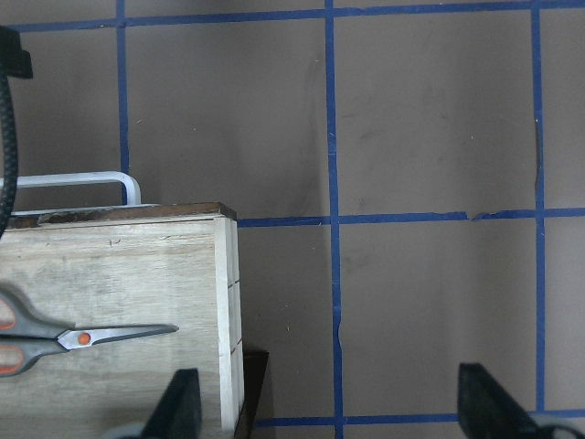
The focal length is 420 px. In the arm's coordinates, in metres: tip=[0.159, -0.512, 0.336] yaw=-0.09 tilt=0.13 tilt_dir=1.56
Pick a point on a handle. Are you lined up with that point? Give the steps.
Handle: at (19, 352)
Going straight down, the gripper lands at: (311, 279)
Error right in the picture ≈ -0.259 m
Error up in the picture ≈ -0.046 m
Picture right, in the arm's axes = (cos(yaw), sin(yaw)) = (cos(-0.09), sin(-0.09)) = (0.996, -0.090)
Picture up, in the arm's axes = (-sin(yaw), cos(yaw)) = (0.090, 0.996)
Move = error right × picture right + error up × picture up = -0.259 × (0.996, -0.090) + (-0.046) × (0.090, 0.996) = (-0.262, -0.023) m
Target = tip + move = (0.159, -0.512) + (-0.262, -0.023) = (-0.103, -0.535) m
Length of the move = √((-0.262)² + (-0.023)²) = 0.263 m
Lined up (within 0.02 m)? 0.263 ≥ 0.02, so no
